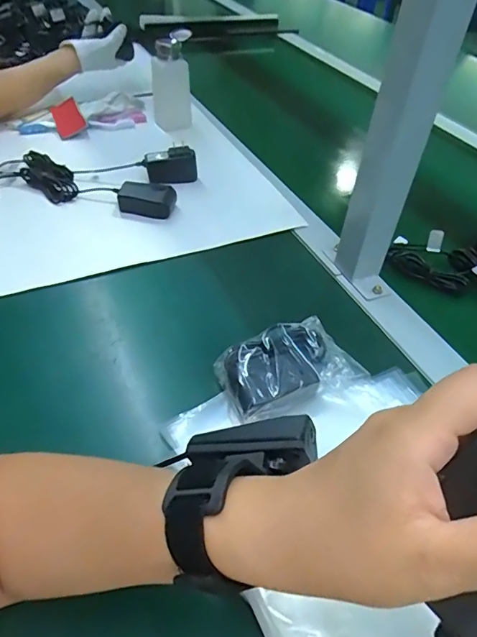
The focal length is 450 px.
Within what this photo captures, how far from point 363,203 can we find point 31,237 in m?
0.478

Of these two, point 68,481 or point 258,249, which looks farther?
point 258,249

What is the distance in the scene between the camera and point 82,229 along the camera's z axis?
0.674 m

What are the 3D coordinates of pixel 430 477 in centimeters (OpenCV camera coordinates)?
(6.7, 5.5, 15.7)

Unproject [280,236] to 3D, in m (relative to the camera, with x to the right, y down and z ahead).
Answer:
(0.055, -0.108, 0.592)

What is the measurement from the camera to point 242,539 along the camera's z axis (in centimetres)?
18.4

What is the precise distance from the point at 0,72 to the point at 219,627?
2.834ft

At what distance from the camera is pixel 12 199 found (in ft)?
2.032

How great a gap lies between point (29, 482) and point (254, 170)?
56.4 cm

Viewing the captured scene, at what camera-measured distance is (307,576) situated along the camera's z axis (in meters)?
0.171

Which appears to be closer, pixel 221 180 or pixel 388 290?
pixel 388 290

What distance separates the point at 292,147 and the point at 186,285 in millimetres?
1345

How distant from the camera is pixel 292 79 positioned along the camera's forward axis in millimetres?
1462

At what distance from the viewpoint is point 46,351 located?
437 mm

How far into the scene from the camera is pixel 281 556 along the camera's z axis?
0.573 feet

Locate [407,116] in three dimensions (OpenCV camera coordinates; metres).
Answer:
(0.151, -0.180, 0.401)

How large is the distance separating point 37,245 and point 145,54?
1.578 feet

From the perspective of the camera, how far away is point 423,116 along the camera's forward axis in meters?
0.404

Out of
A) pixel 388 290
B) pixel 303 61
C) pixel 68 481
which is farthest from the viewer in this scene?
pixel 303 61

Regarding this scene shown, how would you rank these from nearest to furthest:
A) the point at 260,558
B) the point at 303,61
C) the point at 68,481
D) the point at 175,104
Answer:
the point at 260,558
the point at 68,481
the point at 175,104
the point at 303,61

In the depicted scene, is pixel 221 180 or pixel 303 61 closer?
pixel 221 180

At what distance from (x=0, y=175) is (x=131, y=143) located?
249mm

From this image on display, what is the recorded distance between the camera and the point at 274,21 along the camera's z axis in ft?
4.280
